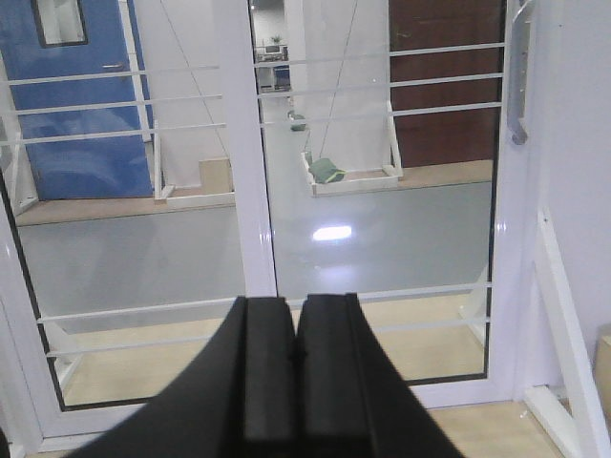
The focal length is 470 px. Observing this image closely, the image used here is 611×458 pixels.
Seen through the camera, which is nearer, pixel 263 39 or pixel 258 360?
pixel 258 360

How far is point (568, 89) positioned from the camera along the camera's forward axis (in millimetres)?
1070

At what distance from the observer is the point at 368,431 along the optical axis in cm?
7.0

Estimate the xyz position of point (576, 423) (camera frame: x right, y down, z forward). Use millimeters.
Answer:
(657, 494, 1101)

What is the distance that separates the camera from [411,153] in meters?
1.102

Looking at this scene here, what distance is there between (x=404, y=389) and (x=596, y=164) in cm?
126.6

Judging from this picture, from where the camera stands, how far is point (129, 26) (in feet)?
3.278

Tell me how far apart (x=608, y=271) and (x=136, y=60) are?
125.1 centimetres

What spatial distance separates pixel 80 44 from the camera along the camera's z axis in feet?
3.285

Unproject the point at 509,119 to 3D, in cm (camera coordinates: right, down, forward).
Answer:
(48.9, -20.9, 107.4)

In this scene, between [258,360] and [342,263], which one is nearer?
[258,360]

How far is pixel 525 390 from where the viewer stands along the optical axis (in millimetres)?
1300

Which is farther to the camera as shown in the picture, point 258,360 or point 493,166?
point 493,166

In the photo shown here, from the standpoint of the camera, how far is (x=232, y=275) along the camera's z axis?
1.175m

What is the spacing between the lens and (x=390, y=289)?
47.11 inches

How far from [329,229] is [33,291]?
74.3cm

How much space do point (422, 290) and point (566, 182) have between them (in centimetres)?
43.0

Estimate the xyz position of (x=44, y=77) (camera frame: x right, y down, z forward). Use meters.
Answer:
(-0.539, -0.289, 1.019)

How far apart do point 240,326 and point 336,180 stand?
1021 millimetres

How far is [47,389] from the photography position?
123.1 centimetres

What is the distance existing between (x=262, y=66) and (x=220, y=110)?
13.4cm
